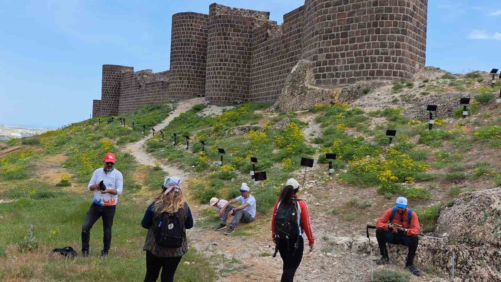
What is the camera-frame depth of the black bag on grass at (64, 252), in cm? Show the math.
Edges: (52, 250), (77, 253)
Physical span across the view ≈ 38.9 cm
Span in the image = sqrt((77 - 52)^2 + (253 - 250)^2) = 25 px
Focal length ≈ 430 px
Distance from the camera = focal length * physical span / span in the image = 430 * 38.9 / 25 = 669.1 cm
